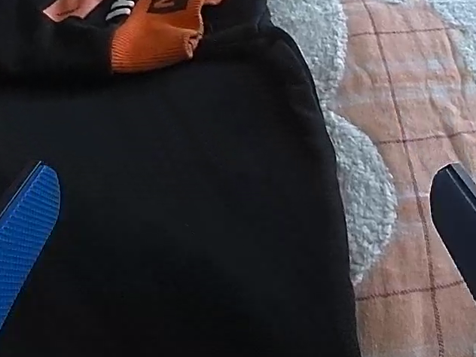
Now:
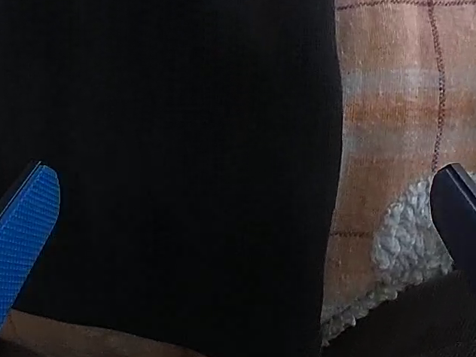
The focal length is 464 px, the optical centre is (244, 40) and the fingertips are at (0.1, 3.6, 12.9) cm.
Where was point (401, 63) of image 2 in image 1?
[409, 343]
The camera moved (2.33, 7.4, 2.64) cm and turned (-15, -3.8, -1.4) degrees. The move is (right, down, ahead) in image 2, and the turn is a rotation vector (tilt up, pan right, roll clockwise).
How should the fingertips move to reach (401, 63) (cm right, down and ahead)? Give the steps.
Match in image 1: (409, 343)
Lens distortion: too large to triangulate
Depth by eye ≈ 14.4 cm
Right of the camera ≈ 5.1 cm
Down from the camera ≈ 0.8 cm
Offset = (right, down, depth) − fingertips = (5.1, 0.8, 14.4) − (0.1, 3.6, 12.9) = (5.0, -2.8, 1.5) cm
Would closing now pinch that exact spot? no
